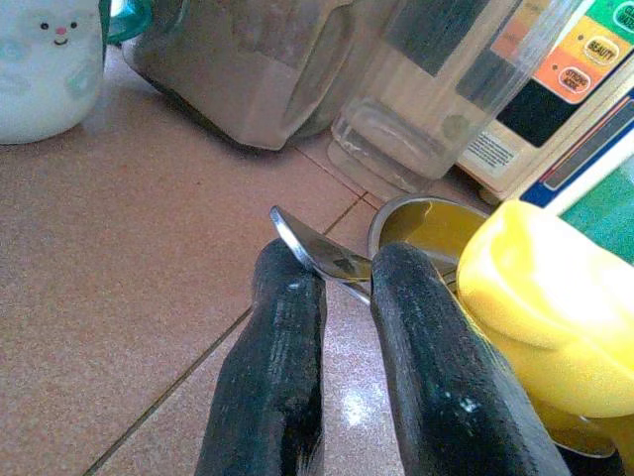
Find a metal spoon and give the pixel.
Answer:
[319,253]

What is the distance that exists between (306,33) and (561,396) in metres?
0.185

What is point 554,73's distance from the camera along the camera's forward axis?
251 mm

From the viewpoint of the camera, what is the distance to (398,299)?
7.3 centimetres

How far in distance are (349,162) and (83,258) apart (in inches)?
6.90

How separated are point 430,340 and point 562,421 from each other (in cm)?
15.2

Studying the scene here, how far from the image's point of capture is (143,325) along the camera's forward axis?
14.1cm

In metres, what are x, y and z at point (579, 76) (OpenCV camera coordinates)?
(0.159, -0.099, 0.246)

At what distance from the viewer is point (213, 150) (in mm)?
225

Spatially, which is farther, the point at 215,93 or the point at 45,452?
the point at 215,93

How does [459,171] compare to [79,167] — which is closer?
[79,167]

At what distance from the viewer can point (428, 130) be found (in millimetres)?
258

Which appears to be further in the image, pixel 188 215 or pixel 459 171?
pixel 459 171

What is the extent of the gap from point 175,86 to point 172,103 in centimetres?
1.9

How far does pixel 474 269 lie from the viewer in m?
0.158

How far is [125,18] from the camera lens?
0.632 feet

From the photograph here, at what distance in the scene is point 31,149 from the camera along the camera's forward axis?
16.7cm

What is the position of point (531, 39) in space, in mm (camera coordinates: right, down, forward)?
(119, -113, 226)
